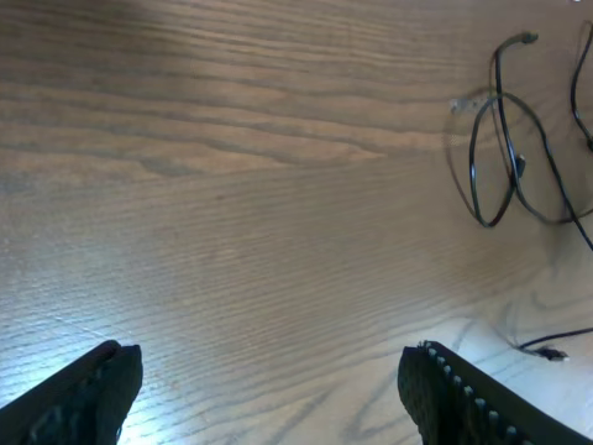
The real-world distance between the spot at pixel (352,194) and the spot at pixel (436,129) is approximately 13 cm.
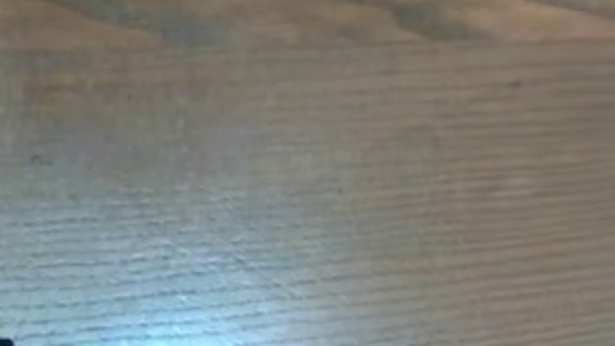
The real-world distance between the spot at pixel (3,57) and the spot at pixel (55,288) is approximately 7 cm.
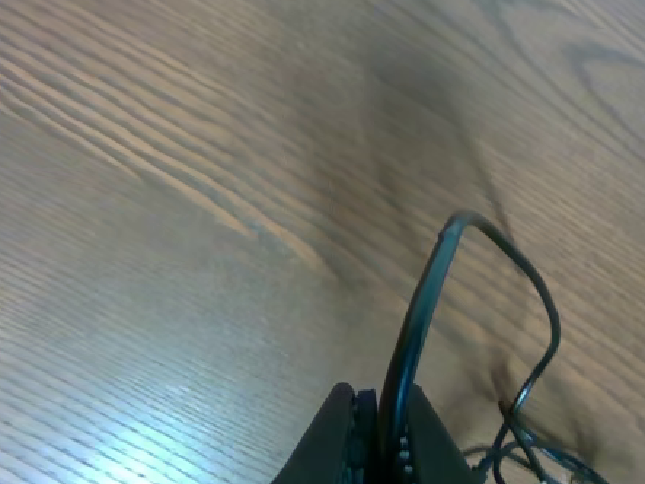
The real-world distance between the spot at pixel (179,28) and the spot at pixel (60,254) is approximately 16 cm.
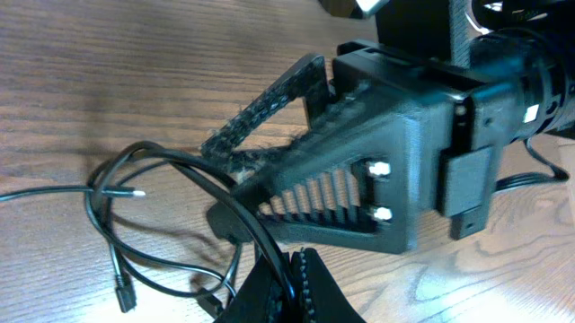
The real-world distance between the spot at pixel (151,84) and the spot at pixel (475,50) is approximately 24 cm.
